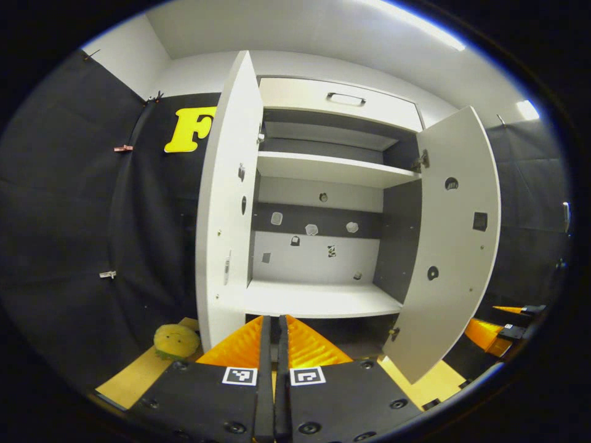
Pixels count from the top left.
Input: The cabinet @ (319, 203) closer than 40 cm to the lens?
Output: No
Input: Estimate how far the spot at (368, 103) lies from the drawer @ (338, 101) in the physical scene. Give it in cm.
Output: That's roughly 9.4 cm.
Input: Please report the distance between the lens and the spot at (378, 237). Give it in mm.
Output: Depth: 752 mm.
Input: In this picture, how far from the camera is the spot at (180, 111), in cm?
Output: The camera is 71.5 cm from the spot at (180, 111).
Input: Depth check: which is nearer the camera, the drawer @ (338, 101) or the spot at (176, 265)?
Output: The nearer one is the drawer @ (338, 101).
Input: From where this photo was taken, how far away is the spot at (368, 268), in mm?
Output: 747 mm, roughly.
